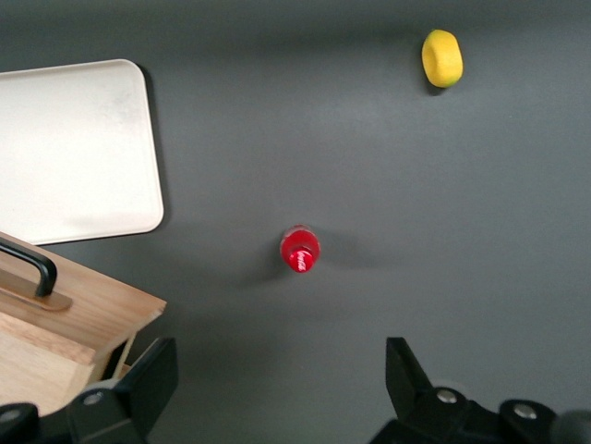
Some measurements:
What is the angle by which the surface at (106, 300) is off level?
Roughly 87 degrees
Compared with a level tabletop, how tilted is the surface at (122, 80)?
Roughly 0 degrees
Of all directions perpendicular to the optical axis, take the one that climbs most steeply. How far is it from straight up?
Roughly 85 degrees
